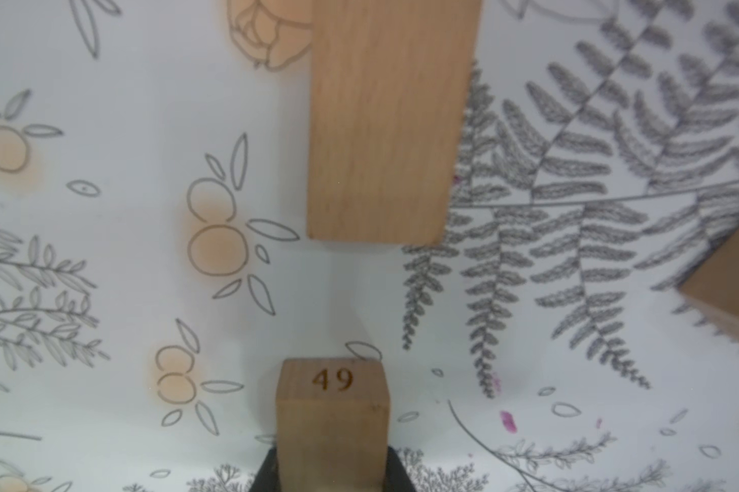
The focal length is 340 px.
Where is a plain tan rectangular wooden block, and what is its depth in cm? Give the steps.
Location: (332, 392)
Opposite edges: (278, 466), (385, 466)
Apparent size = 385 - 278 = 107 px
Actual size ≈ 2.4 cm
Distance = focal length * actual size / apparent size = 340 * 2.4 / 107 = 7.6 cm
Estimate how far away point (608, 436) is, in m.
0.10
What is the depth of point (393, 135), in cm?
5.5
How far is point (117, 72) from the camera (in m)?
0.06
